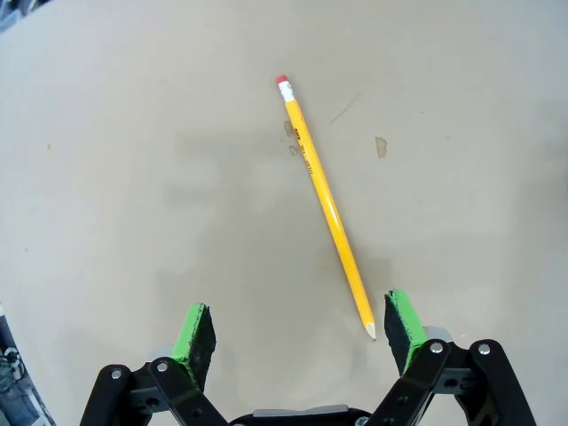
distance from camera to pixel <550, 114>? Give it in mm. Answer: 173 mm
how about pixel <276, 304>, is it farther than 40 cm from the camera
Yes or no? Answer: no
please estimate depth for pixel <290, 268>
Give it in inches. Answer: 7.9 in
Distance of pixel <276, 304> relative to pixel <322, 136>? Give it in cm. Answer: 11.1 cm
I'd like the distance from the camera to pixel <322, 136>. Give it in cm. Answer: 19.0 cm
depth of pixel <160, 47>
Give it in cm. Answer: 19.0 cm
